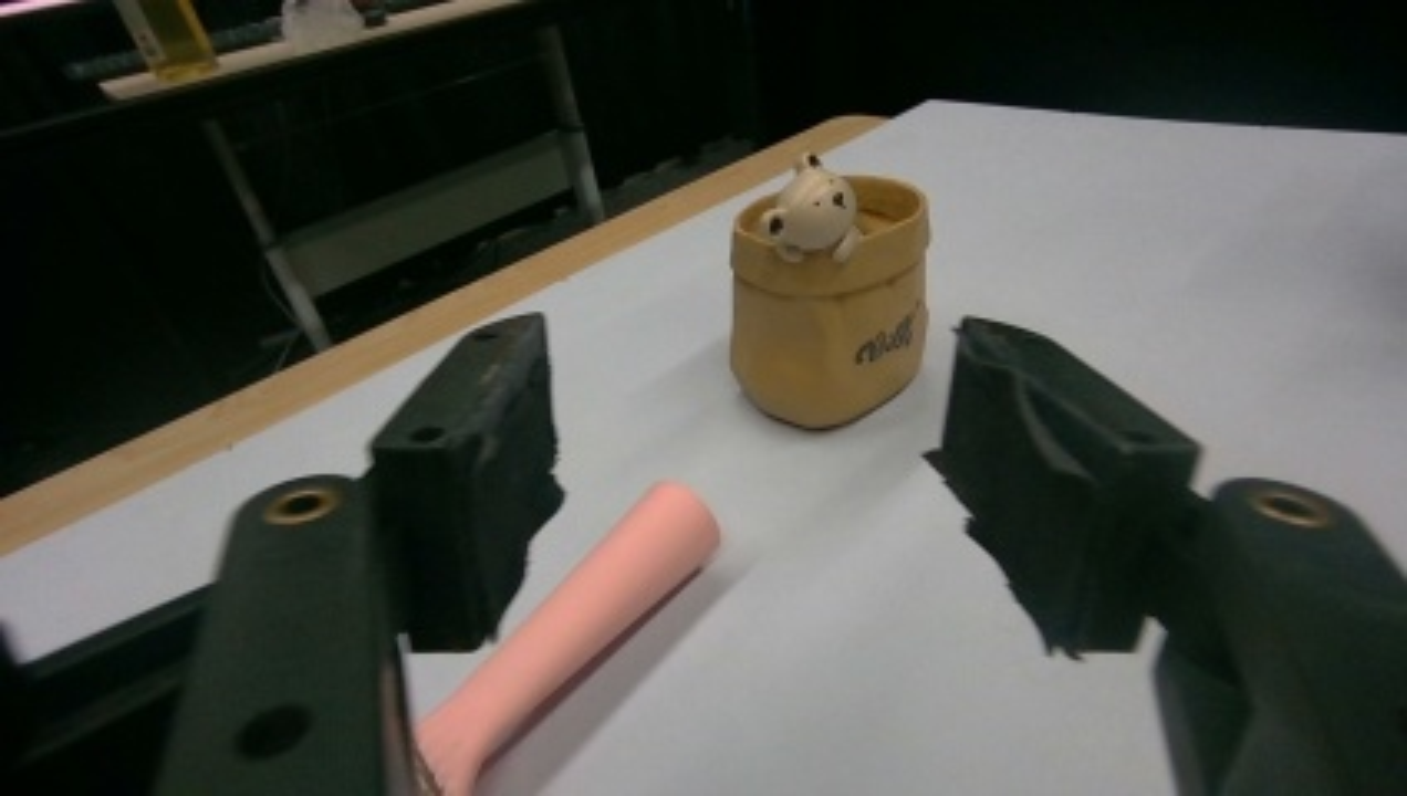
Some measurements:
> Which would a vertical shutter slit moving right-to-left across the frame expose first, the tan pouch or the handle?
the tan pouch
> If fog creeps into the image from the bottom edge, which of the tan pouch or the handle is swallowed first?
the handle
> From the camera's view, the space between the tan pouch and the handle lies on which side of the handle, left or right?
right
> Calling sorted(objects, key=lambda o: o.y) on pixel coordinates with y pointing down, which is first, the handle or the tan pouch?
the tan pouch
